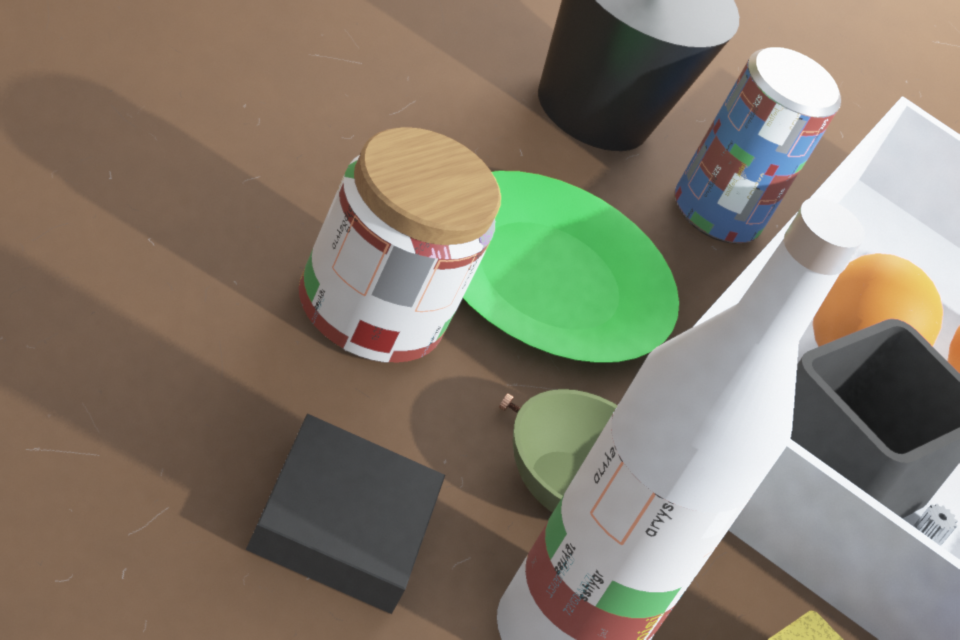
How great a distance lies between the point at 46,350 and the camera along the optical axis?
3.450ft

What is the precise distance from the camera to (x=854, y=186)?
144.3 cm

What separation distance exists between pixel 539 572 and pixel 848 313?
0.337 metres

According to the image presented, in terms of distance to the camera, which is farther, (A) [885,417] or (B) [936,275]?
(B) [936,275]

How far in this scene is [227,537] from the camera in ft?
3.305

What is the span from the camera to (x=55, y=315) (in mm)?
1072

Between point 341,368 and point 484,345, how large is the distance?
0.100 meters

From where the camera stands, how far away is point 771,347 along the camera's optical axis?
0.880 meters

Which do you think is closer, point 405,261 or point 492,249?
point 405,261

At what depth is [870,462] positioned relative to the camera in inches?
44.11

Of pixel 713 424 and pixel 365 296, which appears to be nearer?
pixel 713 424

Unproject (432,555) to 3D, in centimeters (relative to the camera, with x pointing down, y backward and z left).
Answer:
(12.4, -104.9, 2.5)

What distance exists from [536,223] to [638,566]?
37.3cm

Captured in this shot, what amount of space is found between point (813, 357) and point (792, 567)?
0.121m

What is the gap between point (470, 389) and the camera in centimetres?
114.9

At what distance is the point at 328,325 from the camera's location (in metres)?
1.122

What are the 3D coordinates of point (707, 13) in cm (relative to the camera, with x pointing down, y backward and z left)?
(-20.4, -132.7, -15.1)
